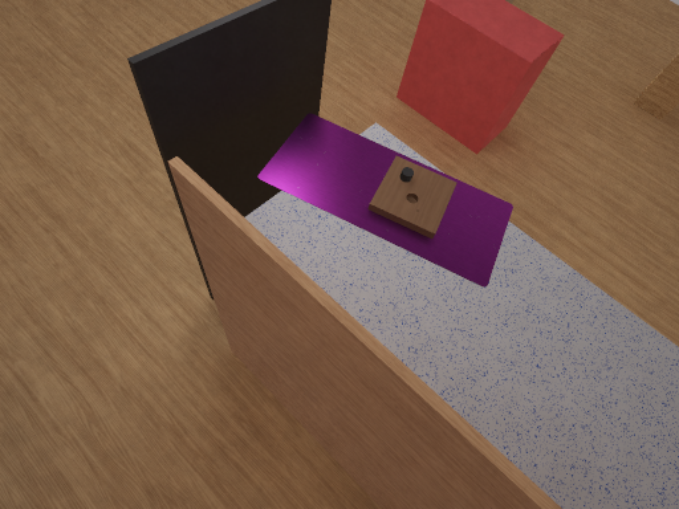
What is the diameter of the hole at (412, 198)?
34mm.
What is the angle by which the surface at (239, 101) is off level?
90°.
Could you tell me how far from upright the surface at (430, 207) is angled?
90°.
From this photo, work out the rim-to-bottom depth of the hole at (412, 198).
16mm.
